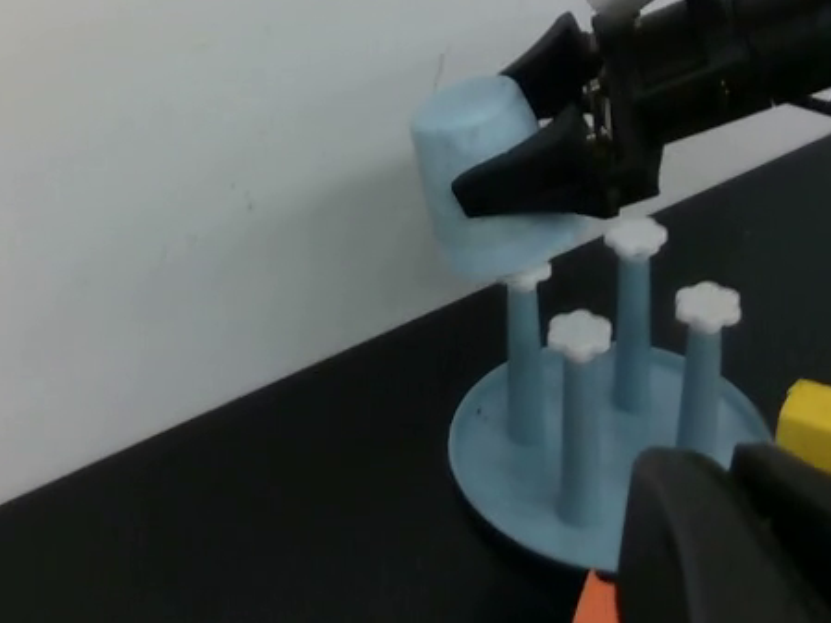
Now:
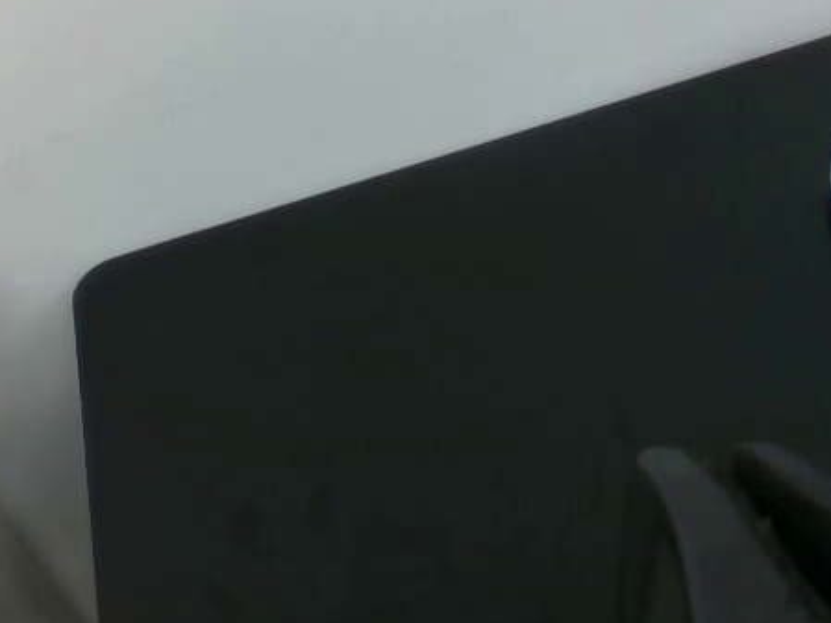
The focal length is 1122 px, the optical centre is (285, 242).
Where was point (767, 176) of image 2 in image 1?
[392, 462]
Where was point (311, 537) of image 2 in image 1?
out of view
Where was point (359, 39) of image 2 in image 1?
out of view
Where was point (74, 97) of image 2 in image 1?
out of view
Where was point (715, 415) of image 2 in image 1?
out of view
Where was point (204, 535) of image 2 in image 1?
out of view
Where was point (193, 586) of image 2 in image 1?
out of view
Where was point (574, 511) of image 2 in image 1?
out of view
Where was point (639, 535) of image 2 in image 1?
on the gripper
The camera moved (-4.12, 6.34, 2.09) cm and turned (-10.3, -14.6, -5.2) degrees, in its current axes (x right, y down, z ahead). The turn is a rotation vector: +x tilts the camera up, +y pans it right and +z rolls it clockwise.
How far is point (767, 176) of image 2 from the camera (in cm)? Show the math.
Match in image 1: (392, 462)
Lens distortion: small
Corrected for the turn = (392, 462) rotated by (10.3, 14.6, 5.2) degrees = (677, 286)
Parallax in y = 286 - 176 = 110 px
Pixels from centre = 286 - 242 = 44 px
Depth = (focal length · move down - pixels from centre · move ahead) / parallax = (1122 · 6.34 - 44 · 2.09) / 110 = (7113.48 - 91.96) / 110 = 7021.52 / 110 = 63.8 cm
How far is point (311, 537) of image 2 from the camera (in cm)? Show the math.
Match in image 1: out of view, so can't triangulate
Depth by eye ≈ 52.7 cm
